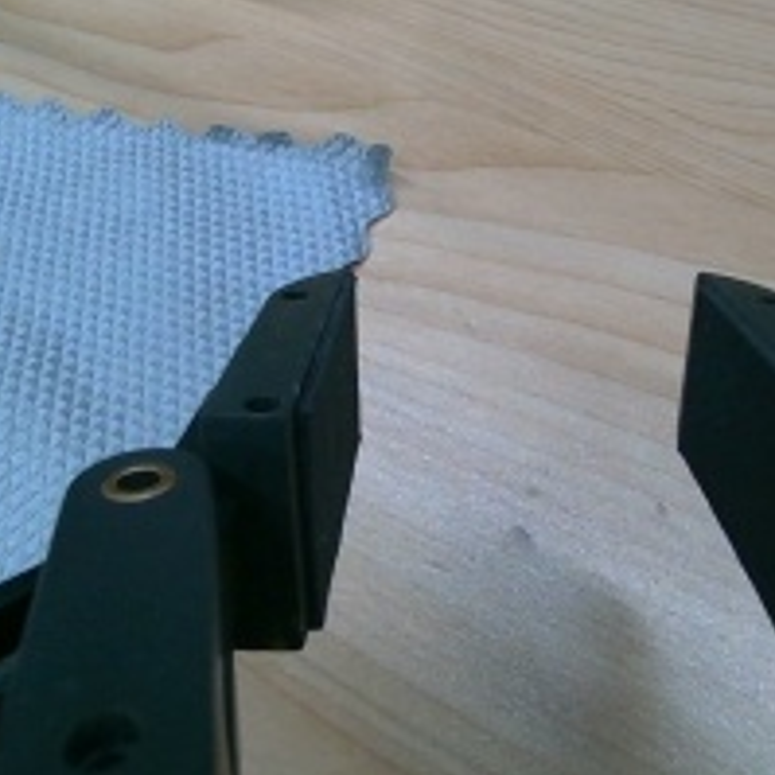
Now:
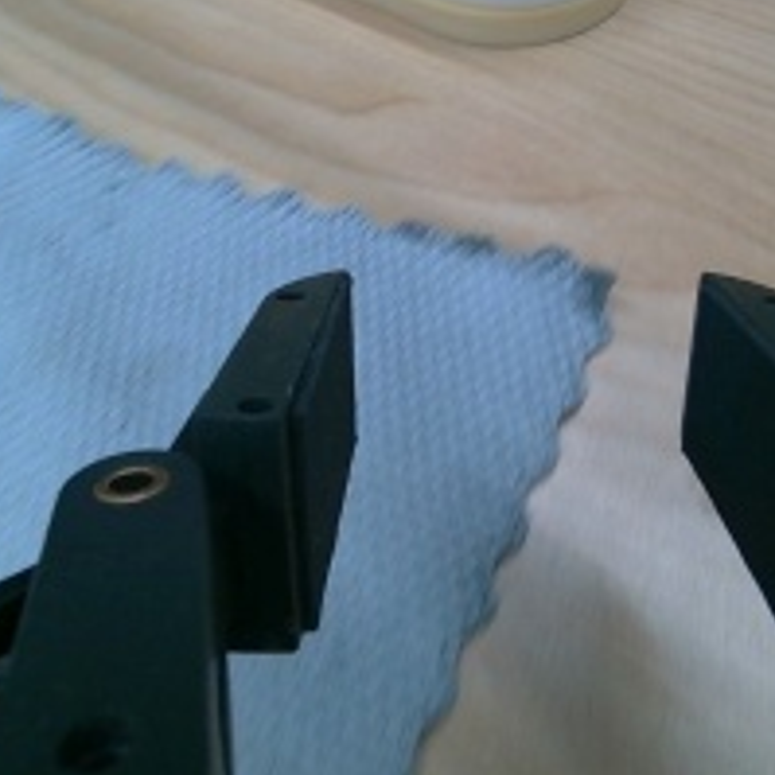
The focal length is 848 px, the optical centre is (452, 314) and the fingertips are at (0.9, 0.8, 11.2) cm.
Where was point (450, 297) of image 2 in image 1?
[251, 186]
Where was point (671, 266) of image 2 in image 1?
[450, 151]
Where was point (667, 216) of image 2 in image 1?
[450, 113]
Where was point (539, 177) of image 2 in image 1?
[339, 90]
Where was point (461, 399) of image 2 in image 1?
[256, 265]
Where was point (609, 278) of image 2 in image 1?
[387, 155]
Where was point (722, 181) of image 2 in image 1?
[500, 84]
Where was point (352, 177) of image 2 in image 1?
[168, 98]
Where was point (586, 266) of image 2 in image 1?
[369, 149]
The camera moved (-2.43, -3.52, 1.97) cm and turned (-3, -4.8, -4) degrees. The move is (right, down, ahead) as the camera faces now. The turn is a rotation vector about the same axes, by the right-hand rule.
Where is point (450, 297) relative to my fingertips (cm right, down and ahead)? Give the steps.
Match in image 1: (251, 186)
Lens distortion: small
Corrected for the turn = (251, 186) rotated by (3, 4.8, 4) degrees = (334, 131)
Shift in y = 131 − 297 = -166 px
Pixels from centre = 131 − 314 = -183 px
Depth = (focal length × move down − pixels from centre × move ahead) / shift = (848 × (-3.52) − (-183) × 1.97) / (-166) = (-2984.96 − (-360.51)) / (-166) = -2624.45 / (-166) = 15.8 cm
Right of the camera = (x − centre x) × depth / focal length = (450 − 452) × 15.8 / 848 = 0.0 cm
Down from the camera = (y − centre y) × depth / focal length = (297 − 314) × 15.8 / 848 = -0.3 cm
Offset = (right, down, depth) − fingertips = (0.0, -0.3, 15.8) − (0.9, 0.8, 11.2) = (-0.9, -1.1, 4.6) cm
Between the fingers? no
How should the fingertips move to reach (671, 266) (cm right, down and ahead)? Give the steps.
Match in image 1: (450, 151)
Lens distortion: small
Corrected for the turn = (450, 151) rotated by (3, 4.8, 4) degrees = (535, 106)
Shift in y = 106 − 266 = -160 px
Pixels from centre = 106 − 314 = -208 px
Depth = (focal length × move down − pixels from centre × move ahead) / shift = (848 × (-3.52) − (-208) × 1.97) / (-160) = (-2984.96 − (-409.76)) / (-160) = -2575.2 / (-160) = 16.1 cm
Right of the camera = (x − centre x) × depth / focal length = (671 − 452) × 16.1 / 848 = 4.2 cm
Down from the camera = (y − centre y) × depth / focal length = (266 − 314) × 16.1 / 848 = -0.9 cm
Offset = (right, down, depth) − fingertips = (4.2, -0.9, 16.1) − (0.9, 0.8, 11.2) = (3.3, -1.7, 4.9) cm
Between the fingers? no
